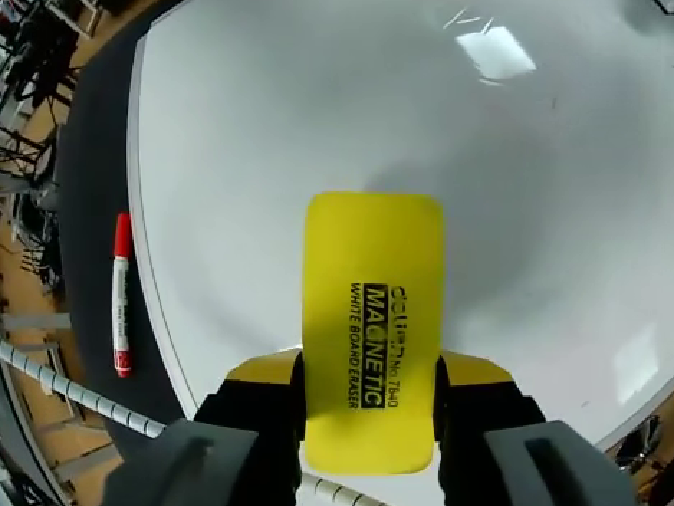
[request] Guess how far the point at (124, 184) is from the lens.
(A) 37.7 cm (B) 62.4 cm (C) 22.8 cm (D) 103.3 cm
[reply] (C)
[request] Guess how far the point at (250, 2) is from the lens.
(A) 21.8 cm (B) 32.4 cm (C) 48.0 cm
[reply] (A)
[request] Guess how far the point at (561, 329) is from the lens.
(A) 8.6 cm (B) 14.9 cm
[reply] (B)
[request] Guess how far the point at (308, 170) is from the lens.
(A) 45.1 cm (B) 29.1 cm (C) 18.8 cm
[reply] (C)
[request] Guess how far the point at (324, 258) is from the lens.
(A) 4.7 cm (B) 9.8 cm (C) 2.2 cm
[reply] (B)
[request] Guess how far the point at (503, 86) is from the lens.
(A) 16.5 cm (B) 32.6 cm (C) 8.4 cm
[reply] (A)
